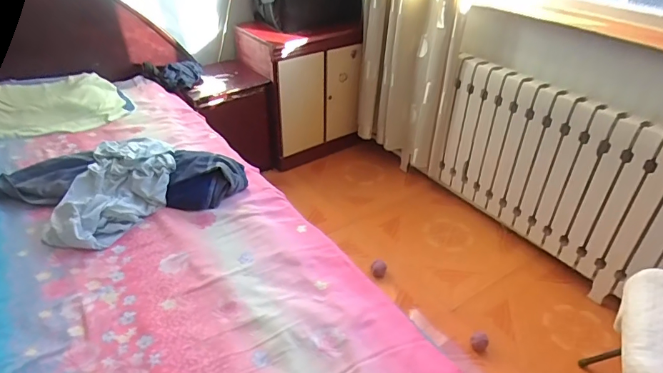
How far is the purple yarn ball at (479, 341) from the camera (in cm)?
142.6
